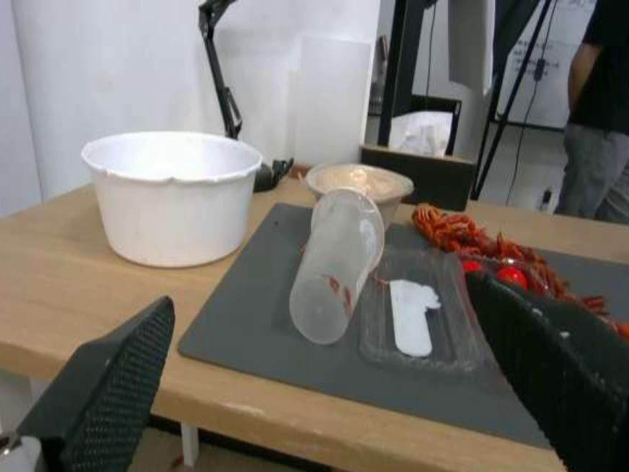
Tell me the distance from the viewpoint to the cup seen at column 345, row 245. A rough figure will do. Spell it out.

Thirty-five centimetres

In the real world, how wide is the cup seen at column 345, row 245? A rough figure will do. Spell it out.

Seven centimetres

